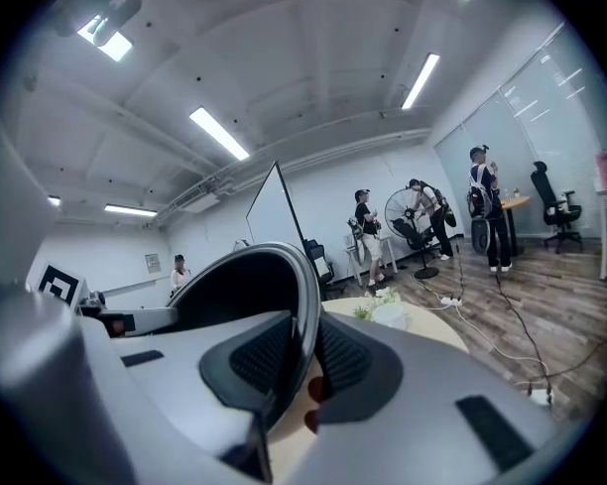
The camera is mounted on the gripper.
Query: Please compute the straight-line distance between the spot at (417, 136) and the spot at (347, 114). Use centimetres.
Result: about 175.6 cm
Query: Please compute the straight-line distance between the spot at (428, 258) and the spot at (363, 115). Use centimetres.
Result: about 303.3 cm
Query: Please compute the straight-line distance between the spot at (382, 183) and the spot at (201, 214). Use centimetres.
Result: about 475.2 cm
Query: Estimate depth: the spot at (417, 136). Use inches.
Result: about 100.7 in
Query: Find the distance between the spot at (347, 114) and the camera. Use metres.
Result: about 2.785 m
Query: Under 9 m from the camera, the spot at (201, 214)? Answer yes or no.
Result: yes
